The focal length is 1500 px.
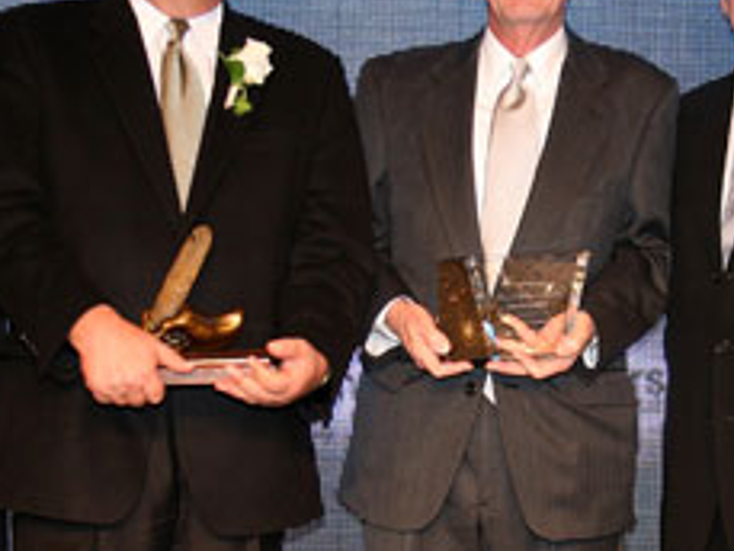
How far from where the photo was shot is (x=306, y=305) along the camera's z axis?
2.61m

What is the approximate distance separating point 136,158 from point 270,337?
386 millimetres

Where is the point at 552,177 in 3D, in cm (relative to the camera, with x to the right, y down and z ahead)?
(36, -19, 287)

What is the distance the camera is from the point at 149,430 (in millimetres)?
2549

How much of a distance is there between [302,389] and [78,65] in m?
0.70

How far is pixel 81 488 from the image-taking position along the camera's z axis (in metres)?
2.49

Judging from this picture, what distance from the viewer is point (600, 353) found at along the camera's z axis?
2.80 meters

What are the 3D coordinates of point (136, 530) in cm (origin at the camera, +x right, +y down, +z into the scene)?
(-39, 43, 252)

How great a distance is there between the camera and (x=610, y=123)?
2.91 m

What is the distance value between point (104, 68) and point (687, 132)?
1.14m

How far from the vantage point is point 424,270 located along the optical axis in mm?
2895

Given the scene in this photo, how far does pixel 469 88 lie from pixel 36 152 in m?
0.87

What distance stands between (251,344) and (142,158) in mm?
369

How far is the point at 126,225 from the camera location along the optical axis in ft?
8.52

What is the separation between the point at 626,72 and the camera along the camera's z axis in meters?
2.99

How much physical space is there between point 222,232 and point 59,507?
0.54 meters

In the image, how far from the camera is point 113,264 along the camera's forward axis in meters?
2.59

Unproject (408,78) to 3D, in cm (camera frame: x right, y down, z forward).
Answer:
(9, -40, 306)
